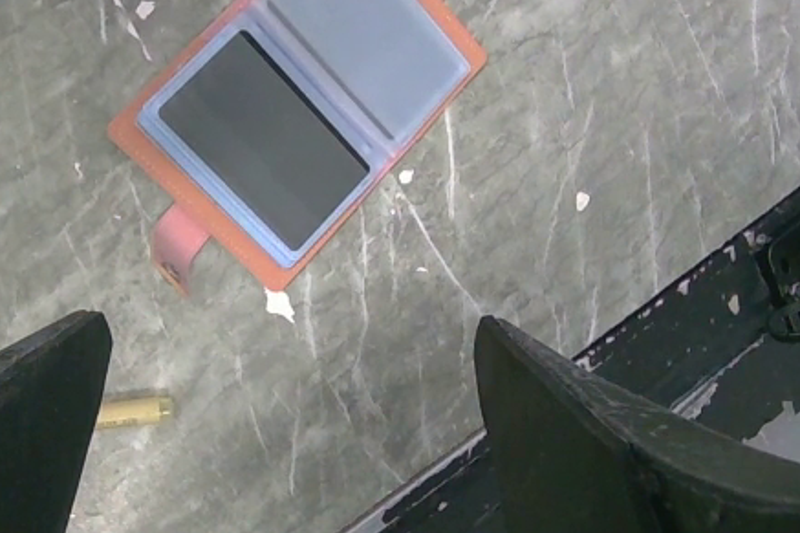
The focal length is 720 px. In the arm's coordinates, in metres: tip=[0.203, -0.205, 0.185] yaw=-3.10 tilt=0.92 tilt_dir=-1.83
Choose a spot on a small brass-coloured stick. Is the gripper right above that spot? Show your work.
Small brass-coloured stick: pixel (132, 409)
Going straight down, the gripper lands at: (181, 281)
Offset right in the image ≈ -0.021 m
Offset up in the image ≈ -0.053 m
Image right, in the arm's axes = (cos(yaw), sin(yaw)) = (cos(-3.10), sin(-3.10)) = (-0.999, -0.042)
Image up, in the arm's axes = (-sin(yaw), cos(yaw)) = (0.042, -0.999)
Move = offset right × image right + offset up × image up = -0.021 × (-0.999, -0.042) + (-0.053) × (0.042, -0.999) = (0.019, 0.054) m
Target = tip + move = (0.203, -0.205) + (0.019, 0.054) = (0.222, -0.151) m
Distance to move = √(0.019² + 0.054²) = 0.057 m
Lined up (within 0.02 m)? 0.057 ≥ 0.02, so no
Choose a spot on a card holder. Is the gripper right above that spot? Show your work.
Card holder: pixel (299, 101)
Going straight down, the gripper lands at: (181, 281)
Offset right in the image ≈ 0.049 m
Offset up in the image ≈ 0.079 m
Image right, in the arm's axes = (cos(yaw), sin(yaw)) = (cos(-3.10), sin(-3.10)) = (-0.999, -0.042)
Image up, in the arm's axes = (-sin(yaw), cos(yaw)) = (0.042, -0.999)
Move = offset right × image right + offset up × image up = 0.049 × (-0.999, -0.042) + 0.079 × (0.042, -0.999) = (-0.046, -0.081) m
Target = tip + move = (0.203, -0.205) + (-0.046, -0.081) = (0.157, -0.286) m
Distance to move = √((-0.046)² + (-0.081)²) = 0.093 m
Lined up (within 0.02 m)? 0.093 ≥ 0.02, so no
